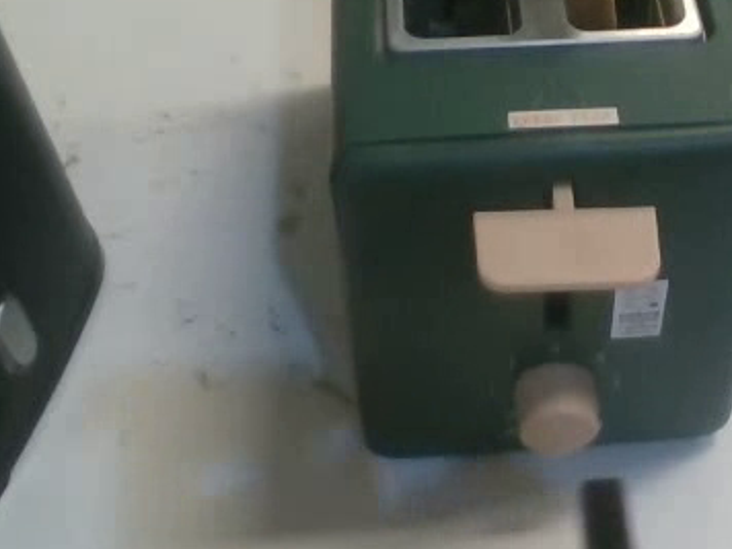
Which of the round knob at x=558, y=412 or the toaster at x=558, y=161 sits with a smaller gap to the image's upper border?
the toaster
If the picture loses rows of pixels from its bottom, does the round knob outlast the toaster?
no
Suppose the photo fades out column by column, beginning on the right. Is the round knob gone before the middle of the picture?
yes
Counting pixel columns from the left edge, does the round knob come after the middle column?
yes
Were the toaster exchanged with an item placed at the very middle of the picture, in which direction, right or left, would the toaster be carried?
left
